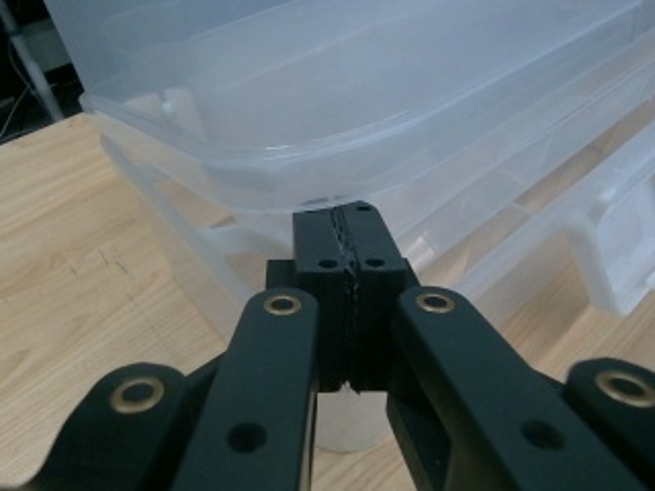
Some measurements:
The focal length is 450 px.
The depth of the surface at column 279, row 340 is 6.8 cm.
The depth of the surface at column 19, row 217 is 32.0 cm.
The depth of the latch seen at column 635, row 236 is 20.7 cm.
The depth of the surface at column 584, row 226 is 18.2 cm.
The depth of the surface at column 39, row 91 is 141.7 cm.
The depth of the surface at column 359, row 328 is 8.8 cm.
